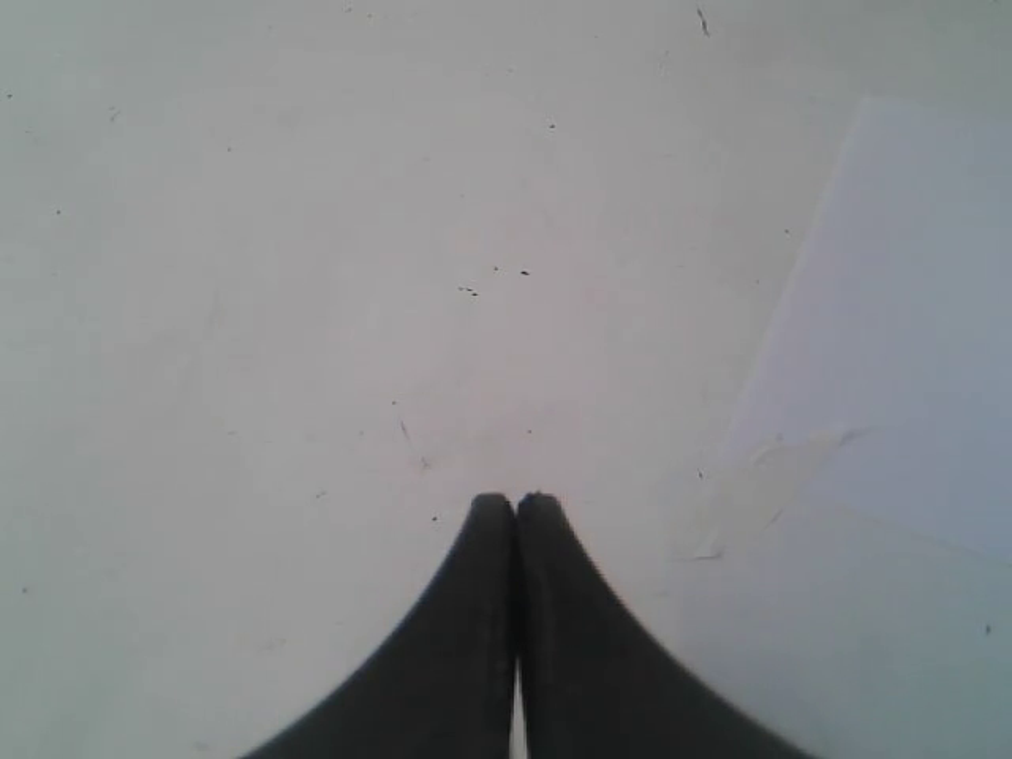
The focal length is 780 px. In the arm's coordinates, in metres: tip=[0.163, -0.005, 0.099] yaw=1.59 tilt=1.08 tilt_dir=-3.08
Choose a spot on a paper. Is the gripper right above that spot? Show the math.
Paper: at (903, 317)
Going straight down, the gripper lands at: (542, 750)
Gap right in the picture ≈ 0.135 m
Gap up in the picture ≈ 0.141 m
Picture right, in the arm's axes = (cos(yaw), sin(yaw)) = (cos(1.59), sin(1.59)) = (-0.019, 1.000)
Picture up, in the arm's axes = (-sin(yaw), cos(yaw)) = (-1.000, -0.019)
Move = gap right · picture right + gap up · picture up = 0.135 · (-0.019, 1.000) + 0.141 · (-1.000, -0.019) = (-0.144, 0.132) m
New position = tip + move = (0.163, -0.005) + (-0.144, 0.132) = (0.019, 0.127) m
Distance to move = √((-0.144)² + 0.132²) = 0.195 m
Lined up (within 0.02 m)? 0.195 ≥ 0.02, so no
